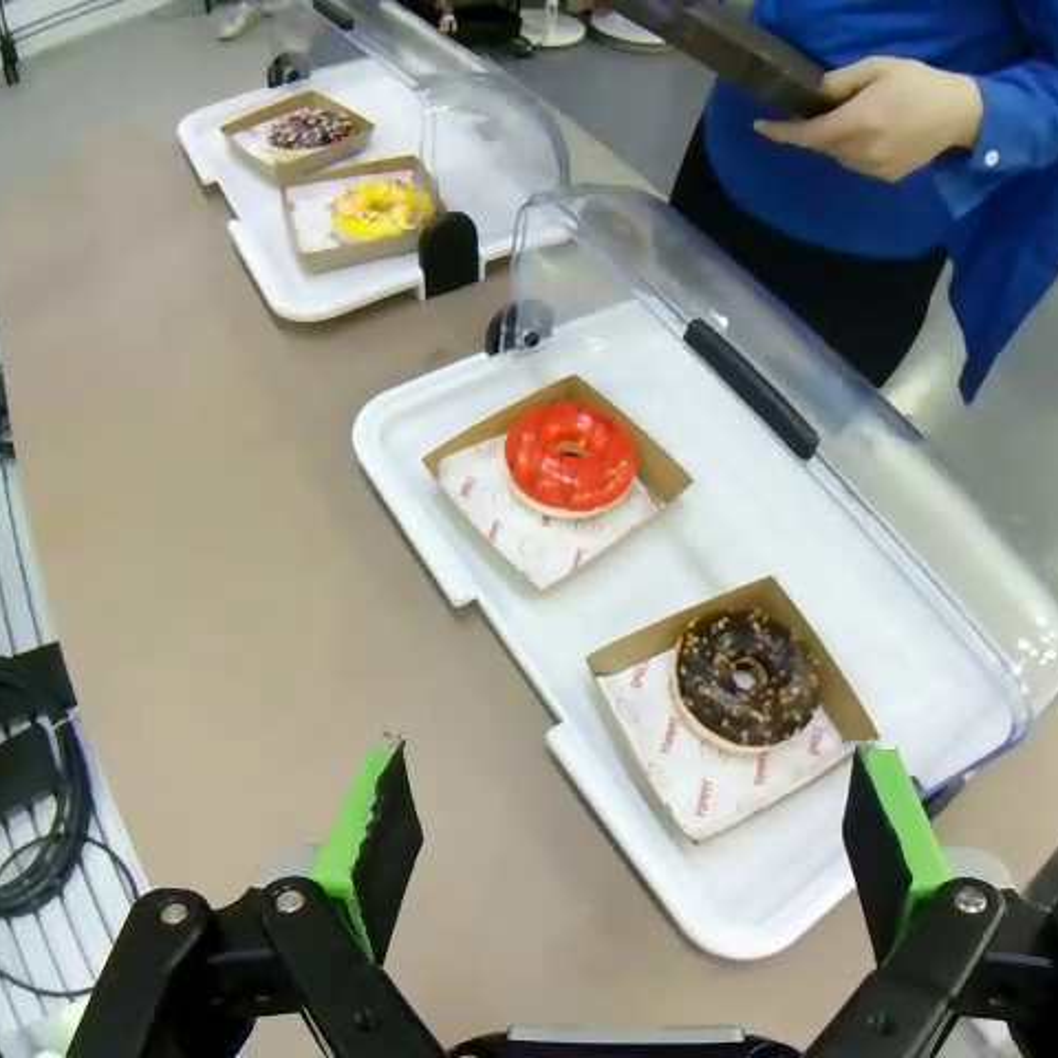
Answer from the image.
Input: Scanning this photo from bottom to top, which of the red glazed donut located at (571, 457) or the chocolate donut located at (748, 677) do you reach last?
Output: the red glazed donut
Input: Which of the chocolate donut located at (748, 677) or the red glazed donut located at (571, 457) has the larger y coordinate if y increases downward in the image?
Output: the chocolate donut
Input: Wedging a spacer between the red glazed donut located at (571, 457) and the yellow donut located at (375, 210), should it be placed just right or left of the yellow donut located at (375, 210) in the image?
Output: right
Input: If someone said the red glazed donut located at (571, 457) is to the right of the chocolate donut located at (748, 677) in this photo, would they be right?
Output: no
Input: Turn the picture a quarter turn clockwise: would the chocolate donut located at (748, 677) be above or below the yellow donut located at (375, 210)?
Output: below
